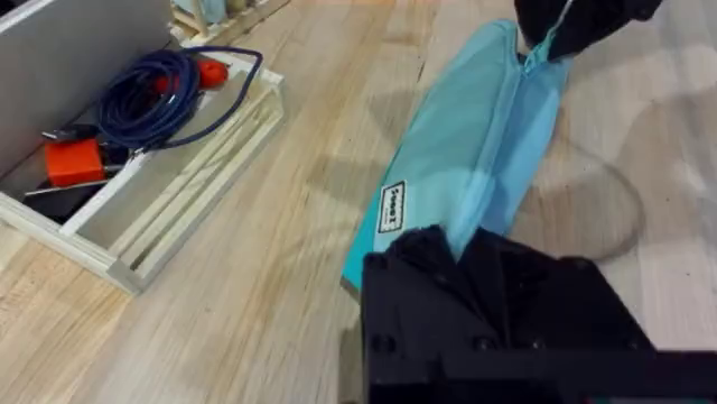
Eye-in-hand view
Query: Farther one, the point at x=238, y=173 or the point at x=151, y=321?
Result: point at x=238, y=173
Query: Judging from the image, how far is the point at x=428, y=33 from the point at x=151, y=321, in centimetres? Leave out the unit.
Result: 35.7
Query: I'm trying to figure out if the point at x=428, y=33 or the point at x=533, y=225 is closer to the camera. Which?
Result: point at x=533, y=225
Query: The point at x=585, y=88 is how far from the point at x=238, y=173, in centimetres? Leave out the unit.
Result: 32.0
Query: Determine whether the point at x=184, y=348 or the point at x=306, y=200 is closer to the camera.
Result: point at x=184, y=348
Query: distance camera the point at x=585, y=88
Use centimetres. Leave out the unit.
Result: 37.7
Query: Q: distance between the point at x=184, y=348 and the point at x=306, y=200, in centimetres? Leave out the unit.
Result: 12.5
